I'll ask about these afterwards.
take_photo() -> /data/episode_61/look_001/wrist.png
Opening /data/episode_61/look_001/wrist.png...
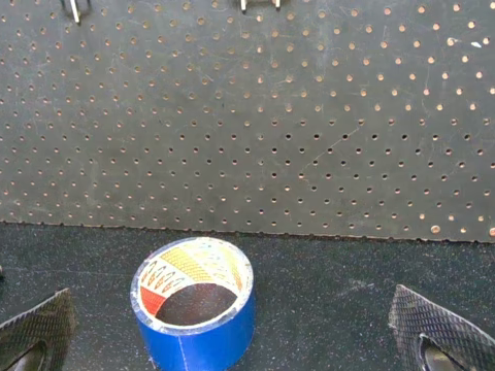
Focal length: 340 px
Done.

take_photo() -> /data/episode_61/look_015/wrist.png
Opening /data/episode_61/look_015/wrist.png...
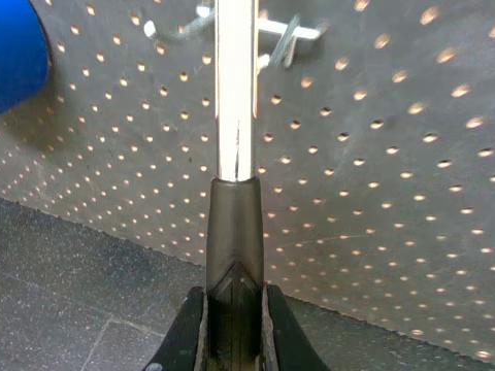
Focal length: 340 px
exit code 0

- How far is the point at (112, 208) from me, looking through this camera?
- roughly 0.296 m
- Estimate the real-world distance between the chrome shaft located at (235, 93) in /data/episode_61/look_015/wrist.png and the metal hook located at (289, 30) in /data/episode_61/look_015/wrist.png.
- roughly 0.087 m
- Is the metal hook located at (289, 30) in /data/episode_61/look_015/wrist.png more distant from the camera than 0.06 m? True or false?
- true
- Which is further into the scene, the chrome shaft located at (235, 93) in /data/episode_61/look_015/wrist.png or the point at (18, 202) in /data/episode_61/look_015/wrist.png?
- the point at (18, 202) in /data/episode_61/look_015/wrist.png
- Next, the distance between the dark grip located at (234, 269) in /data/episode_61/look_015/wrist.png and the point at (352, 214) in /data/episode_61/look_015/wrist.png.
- roughly 0.147 m
